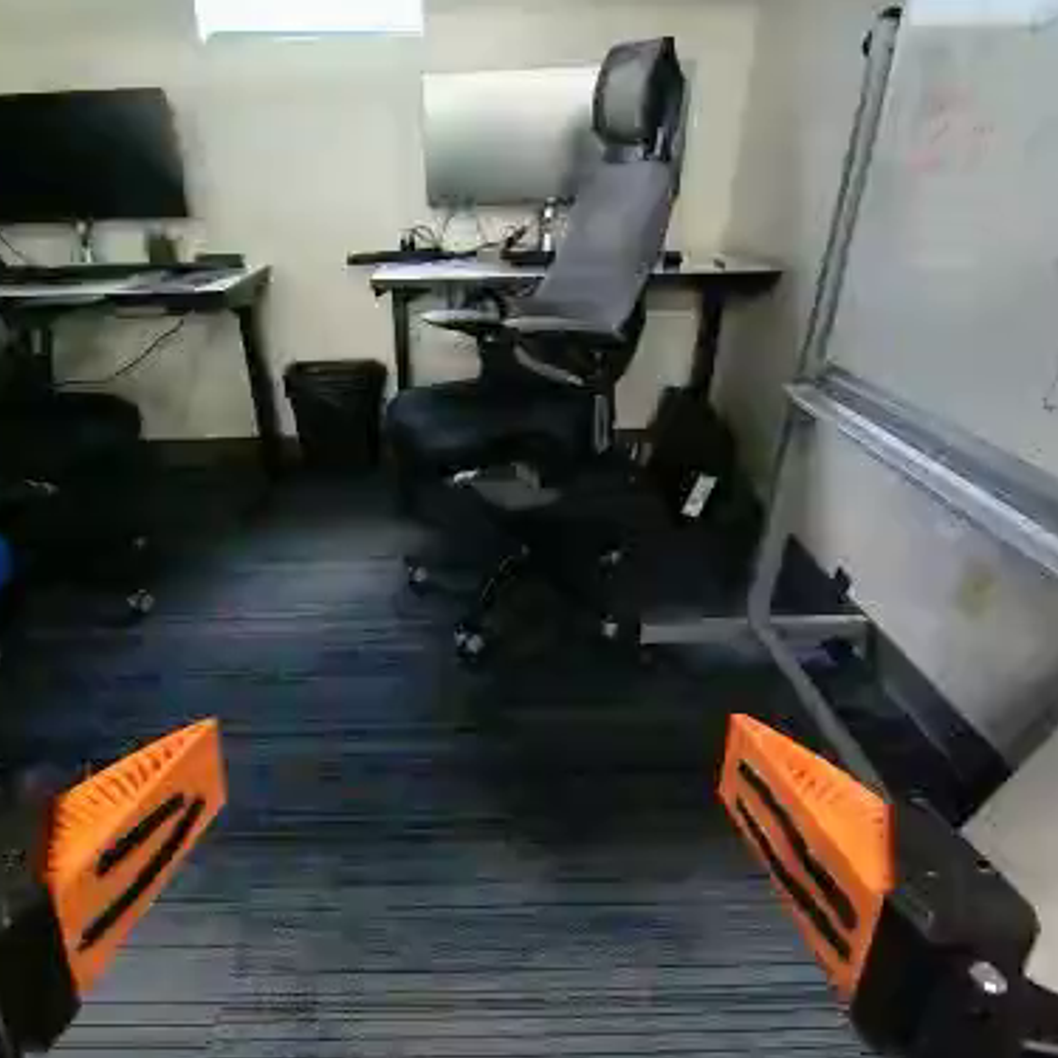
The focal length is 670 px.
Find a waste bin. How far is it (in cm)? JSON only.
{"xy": [334, 393], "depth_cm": 251.2}
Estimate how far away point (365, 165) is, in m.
2.323
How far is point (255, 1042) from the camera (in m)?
0.935
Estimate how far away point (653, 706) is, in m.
1.489
